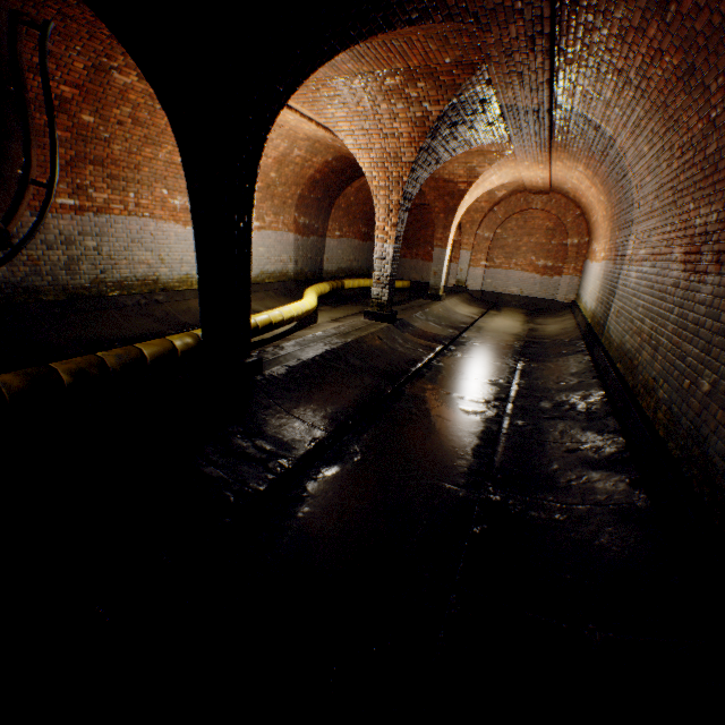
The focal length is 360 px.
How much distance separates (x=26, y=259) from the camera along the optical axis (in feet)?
21.0

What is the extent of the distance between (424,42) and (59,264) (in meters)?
7.26

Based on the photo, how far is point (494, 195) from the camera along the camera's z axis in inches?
574

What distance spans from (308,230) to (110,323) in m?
8.03

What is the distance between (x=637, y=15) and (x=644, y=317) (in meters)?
3.36

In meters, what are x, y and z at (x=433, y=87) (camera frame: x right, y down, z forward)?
(1.14, -4.43, 5.84)

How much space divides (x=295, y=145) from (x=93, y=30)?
5566mm

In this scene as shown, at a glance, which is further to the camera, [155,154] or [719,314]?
[155,154]

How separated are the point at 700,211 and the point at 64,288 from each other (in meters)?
9.81

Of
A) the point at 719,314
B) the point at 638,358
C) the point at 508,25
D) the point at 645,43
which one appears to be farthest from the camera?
the point at 638,358

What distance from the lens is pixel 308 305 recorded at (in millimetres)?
9141

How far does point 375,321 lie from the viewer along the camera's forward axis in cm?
880

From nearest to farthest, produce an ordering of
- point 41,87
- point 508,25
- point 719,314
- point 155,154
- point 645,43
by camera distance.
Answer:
point 719,314
point 645,43
point 508,25
point 41,87
point 155,154

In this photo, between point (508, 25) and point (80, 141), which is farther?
point (80, 141)

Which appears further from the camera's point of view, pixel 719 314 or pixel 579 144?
pixel 579 144

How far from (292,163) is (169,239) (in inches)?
177

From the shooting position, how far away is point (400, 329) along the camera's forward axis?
8.77 m

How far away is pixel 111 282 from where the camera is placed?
7754mm

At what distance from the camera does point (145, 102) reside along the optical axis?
679 cm

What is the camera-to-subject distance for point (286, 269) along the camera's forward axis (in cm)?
1287

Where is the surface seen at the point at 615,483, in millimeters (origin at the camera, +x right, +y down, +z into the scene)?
(2334, 1112, 3342)

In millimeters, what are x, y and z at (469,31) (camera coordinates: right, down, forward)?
(1322, -4092, 4477)

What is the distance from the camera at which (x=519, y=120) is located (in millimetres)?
6961
